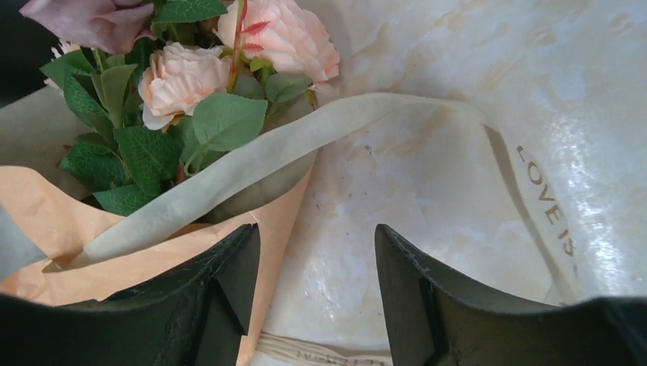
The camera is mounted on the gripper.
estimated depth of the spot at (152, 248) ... 190 mm
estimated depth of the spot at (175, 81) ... 172 mm
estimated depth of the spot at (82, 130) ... 278 mm
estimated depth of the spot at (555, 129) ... 162 mm
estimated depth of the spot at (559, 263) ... 169 mm
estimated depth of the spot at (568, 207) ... 164 mm
